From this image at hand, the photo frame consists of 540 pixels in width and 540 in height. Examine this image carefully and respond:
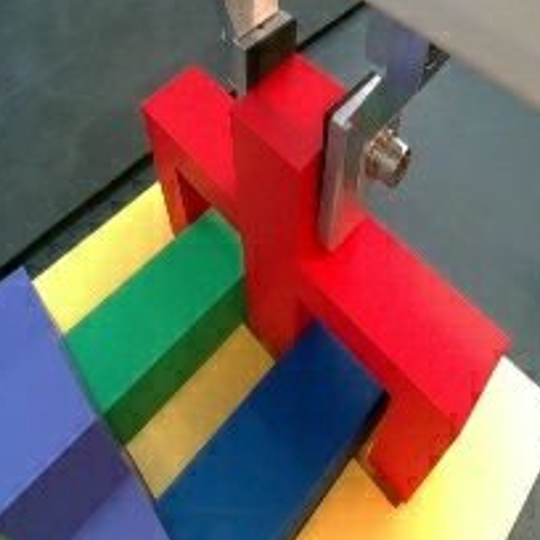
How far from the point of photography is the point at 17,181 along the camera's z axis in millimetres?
303

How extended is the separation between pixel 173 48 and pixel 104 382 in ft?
0.848

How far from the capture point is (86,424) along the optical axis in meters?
0.110

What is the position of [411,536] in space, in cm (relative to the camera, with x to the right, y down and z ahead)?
(5.6, 7.9, 16.4)

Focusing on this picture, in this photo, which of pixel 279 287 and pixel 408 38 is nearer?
pixel 408 38

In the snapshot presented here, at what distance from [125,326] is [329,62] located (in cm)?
32.0

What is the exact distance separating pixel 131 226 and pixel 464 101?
31.0 centimetres

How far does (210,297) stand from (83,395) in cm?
7.9

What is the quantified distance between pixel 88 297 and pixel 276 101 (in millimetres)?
148

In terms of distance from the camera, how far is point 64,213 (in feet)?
1.048

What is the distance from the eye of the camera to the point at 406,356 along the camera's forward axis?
0.412 ft

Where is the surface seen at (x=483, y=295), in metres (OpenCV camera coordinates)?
(0.145, 0.013, 0.279)

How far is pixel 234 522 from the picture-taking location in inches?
5.60

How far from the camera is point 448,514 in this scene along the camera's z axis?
16.6cm

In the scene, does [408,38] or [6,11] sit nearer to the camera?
[408,38]

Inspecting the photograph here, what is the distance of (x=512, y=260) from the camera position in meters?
0.292

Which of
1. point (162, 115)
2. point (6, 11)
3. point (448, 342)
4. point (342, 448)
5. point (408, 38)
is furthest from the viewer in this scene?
point (6, 11)

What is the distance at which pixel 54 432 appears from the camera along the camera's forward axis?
10.9 cm

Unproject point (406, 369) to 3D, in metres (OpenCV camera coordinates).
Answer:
(0.041, 0.022, 0.124)

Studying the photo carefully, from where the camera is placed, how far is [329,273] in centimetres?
13.9

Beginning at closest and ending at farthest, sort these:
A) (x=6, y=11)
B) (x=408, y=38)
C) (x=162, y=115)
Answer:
(x=408, y=38) → (x=162, y=115) → (x=6, y=11)

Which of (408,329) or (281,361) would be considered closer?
(408,329)

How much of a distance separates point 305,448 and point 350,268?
0.176 feet
